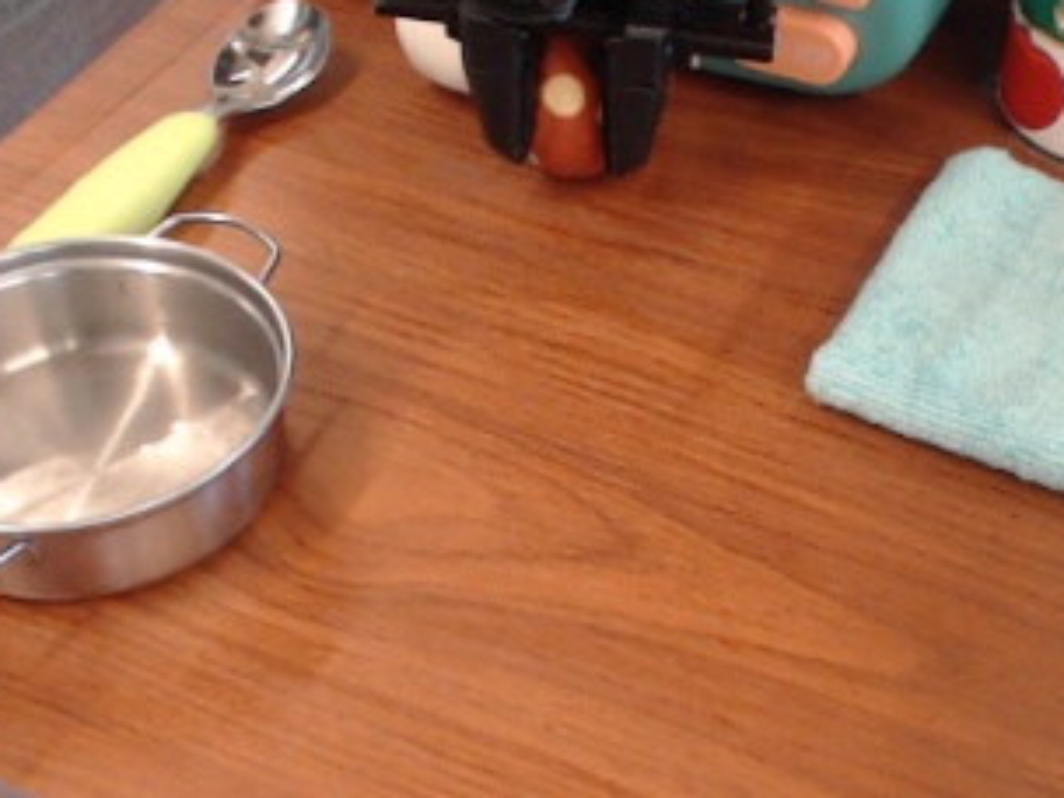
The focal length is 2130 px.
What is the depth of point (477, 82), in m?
0.531
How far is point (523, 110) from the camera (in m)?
0.549
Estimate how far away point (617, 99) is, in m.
0.531
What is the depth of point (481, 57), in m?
0.524
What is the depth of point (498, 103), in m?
0.537
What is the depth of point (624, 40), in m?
0.514
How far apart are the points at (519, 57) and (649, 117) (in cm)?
3.5
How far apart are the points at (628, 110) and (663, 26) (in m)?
0.028
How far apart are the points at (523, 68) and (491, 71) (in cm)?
1.4
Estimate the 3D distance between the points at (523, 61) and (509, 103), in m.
0.012
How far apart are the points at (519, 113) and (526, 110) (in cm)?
1.4
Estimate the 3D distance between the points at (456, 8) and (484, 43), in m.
0.013
